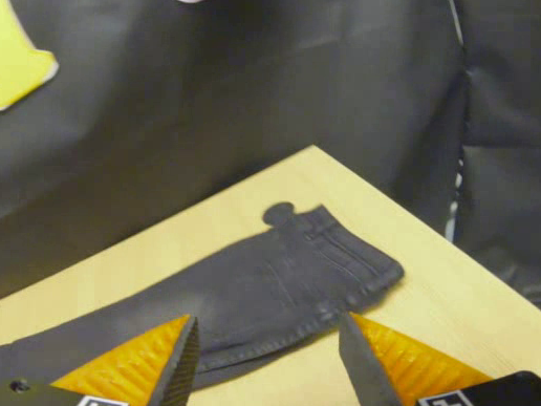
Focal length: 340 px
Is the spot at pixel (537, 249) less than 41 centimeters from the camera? No
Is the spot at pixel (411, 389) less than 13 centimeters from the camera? Yes
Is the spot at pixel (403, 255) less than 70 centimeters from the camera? Yes
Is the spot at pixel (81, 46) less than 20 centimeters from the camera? No
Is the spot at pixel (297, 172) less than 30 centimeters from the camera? No
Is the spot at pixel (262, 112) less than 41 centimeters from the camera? No
